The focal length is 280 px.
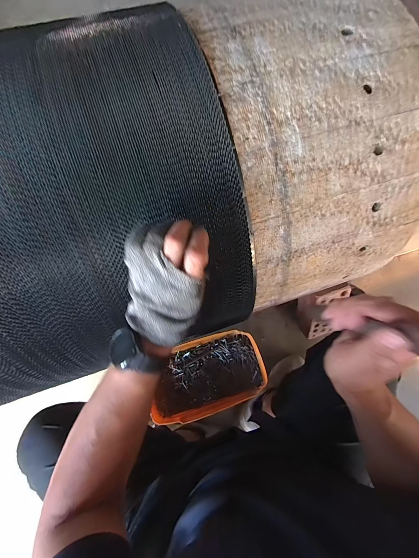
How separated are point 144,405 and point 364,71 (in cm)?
52.1

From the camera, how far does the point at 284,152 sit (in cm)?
37.0

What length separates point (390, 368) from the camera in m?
0.27

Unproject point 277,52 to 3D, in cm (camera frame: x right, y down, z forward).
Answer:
(9.0, -30.0, 36.7)

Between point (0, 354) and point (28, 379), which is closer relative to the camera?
point (0, 354)

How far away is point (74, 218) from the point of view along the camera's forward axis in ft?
1.07

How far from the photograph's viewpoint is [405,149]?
0.41 meters

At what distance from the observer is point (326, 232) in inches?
17.17

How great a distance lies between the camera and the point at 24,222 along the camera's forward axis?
1.038ft

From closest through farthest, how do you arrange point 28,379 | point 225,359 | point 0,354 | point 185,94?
point 185,94
point 0,354
point 28,379
point 225,359

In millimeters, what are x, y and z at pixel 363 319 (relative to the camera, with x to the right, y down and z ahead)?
(160, 42, 288)

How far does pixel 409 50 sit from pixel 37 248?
1.862 ft

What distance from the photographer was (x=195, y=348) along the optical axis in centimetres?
52.4

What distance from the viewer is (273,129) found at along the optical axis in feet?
1.19

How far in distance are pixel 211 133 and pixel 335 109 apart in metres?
0.18

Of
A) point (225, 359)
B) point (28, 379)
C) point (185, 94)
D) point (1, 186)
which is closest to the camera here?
point (1, 186)

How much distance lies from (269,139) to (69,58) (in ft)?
0.86

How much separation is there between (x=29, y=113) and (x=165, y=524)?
1.800 ft

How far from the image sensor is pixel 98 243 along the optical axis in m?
0.34

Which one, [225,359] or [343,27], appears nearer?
[343,27]

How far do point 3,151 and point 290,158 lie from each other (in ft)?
1.13

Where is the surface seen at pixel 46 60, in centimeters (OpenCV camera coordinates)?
(-19.4, -26.0, 33.0)
